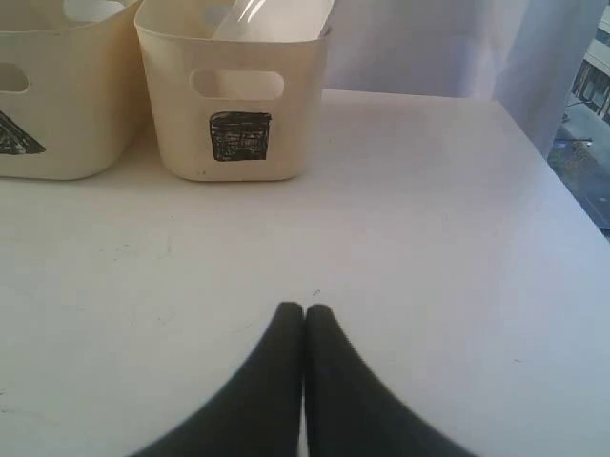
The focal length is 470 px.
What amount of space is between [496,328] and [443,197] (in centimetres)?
17.4

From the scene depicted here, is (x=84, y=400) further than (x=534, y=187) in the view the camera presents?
No

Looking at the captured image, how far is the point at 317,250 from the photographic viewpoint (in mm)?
404

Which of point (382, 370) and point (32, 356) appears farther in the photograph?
point (32, 356)

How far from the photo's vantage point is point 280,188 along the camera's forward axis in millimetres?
485

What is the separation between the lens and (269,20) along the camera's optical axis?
1.849 feet

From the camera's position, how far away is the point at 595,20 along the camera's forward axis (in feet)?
2.202

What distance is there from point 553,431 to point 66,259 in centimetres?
36.6

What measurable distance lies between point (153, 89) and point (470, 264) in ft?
1.059

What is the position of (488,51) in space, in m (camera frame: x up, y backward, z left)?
(0.238, -0.719, -0.279)

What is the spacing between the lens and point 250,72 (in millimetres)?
432

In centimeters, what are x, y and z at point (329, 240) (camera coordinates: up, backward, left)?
(-2.8, -41.8, -2.2)

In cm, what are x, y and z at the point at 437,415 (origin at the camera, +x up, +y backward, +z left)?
(-2.7, -6.2, -1.7)

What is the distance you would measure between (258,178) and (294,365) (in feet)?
1.377

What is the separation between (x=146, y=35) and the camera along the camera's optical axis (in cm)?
39.7

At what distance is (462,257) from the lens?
1.346ft

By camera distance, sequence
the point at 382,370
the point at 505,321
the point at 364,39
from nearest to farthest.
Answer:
1. the point at 382,370
2. the point at 505,321
3. the point at 364,39

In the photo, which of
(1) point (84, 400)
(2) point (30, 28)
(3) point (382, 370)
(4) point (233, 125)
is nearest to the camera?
(3) point (382, 370)

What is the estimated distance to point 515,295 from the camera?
0.377 m

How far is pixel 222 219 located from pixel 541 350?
10.88 inches

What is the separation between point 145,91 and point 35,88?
147 millimetres

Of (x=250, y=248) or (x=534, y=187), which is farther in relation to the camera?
(x=534, y=187)

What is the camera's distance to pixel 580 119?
8.466ft
